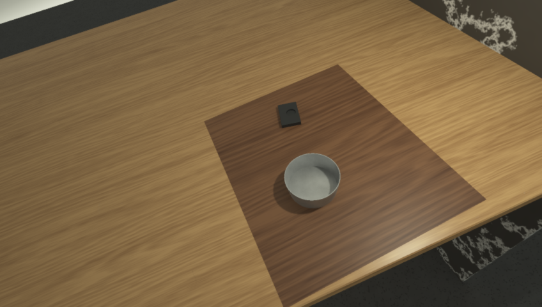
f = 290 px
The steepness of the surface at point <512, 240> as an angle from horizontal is 90 degrees.
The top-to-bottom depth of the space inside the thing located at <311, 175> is 3.4cm.
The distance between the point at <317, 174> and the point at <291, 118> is 15.6cm.
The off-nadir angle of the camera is 38 degrees.
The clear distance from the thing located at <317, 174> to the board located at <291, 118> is 11.3cm.
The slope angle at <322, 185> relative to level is 0 degrees.
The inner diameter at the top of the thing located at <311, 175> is 9.5cm.
